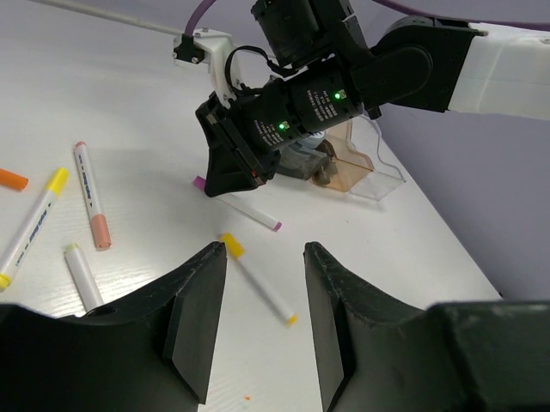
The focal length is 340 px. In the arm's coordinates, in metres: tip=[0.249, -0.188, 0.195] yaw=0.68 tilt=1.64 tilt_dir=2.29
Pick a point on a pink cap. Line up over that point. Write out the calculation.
Pink cap: at (100, 231)
Spot straight below the gripper: (154, 370)
Gap right in the picture ≈ -0.078 m
Gap up in the picture ≈ 0.103 m
Picture right, in the arm's axes = (cos(yaw), sin(yaw)) = (cos(0.68), sin(0.68)) = (0.778, 0.629)
Picture up, in the arm's axes = (-sin(yaw), cos(yaw)) = (-0.629, 0.778)
Move = gap right * picture right + gap up * picture up = -0.078 * (0.778, 0.629) + 0.103 * (-0.629, 0.778) = (-0.125, 0.031) m
Target = tip + move = (0.249, -0.188) + (-0.125, 0.031) = (0.124, -0.157) m
Length of the move = sqrt((-0.125)^2 + 0.031^2) = 0.129 m
Lined up before moving (within 0.02 m)? 0.129 >= 0.02, so no
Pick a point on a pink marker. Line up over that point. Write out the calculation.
Pink marker: at (199, 182)
Spot straight below the gripper: (154, 370)
Gap right in the picture ≈ -0.001 m
Gap up in the picture ≈ 0.213 m
Picture right, in the arm's axes = (cos(yaw), sin(yaw)) = (cos(0.68), sin(0.68)) = (0.778, 0.629)
Picture up, in the arm's axes = (-sin(yaw), cos(yaw)) = (-0.629, 0.778)
Move = gap right * picture right + gap up * picture up = -0.001 * (0.778, 0.629) + 0.213 * (-0.629, 0.778) = (-0.135, 0.165) m
Target = tip + move = (0.249, -0.188) + (-0.135, 0.165) = (0.114, -0.023) m
Length of the move = sqrt((-0.135)^2 + 0.165^2) = 0.213 m
Lined up before moving (within 0.02 m)? 0.213 >= 0.02, so no
